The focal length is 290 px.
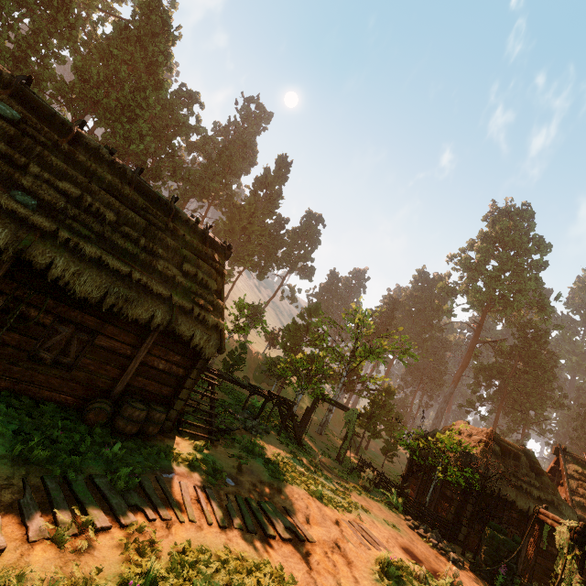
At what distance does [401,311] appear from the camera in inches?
2591

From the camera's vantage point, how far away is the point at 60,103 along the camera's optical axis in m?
28.1

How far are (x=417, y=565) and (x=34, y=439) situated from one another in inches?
423

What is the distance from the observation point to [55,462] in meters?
5.88

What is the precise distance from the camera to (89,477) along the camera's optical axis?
595cm

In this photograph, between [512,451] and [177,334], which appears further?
[512,451]

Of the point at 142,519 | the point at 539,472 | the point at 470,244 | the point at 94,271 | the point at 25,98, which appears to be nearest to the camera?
the point at 142,519

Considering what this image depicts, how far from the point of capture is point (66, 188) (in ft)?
28.5

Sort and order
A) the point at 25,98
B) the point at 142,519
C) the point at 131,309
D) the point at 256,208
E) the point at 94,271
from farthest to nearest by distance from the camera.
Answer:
the point at 256,208 → the point at 25,98 → the point at 131,309 → the point at 94,271 → the point at 142,519

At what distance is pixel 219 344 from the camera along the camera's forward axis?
10.7 meters

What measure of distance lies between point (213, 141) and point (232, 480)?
2287 inches

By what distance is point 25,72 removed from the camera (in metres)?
24.7

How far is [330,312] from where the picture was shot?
65.5 m

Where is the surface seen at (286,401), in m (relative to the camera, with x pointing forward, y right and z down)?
(17.19, -0.40, 6.36)

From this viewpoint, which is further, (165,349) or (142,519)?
(165,349)

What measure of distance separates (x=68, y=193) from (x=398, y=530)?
17.6m

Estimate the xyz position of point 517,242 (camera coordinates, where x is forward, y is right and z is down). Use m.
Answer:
(55.03, 42.22, -9.54)

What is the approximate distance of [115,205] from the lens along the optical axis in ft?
32.8

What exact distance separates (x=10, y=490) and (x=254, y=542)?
15.9 feet

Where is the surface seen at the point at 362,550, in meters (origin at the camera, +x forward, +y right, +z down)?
(8.75, 2.06, 7.70)

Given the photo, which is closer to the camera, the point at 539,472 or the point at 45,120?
the point at 45,120

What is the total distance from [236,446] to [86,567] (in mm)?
8341

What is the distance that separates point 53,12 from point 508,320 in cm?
7679
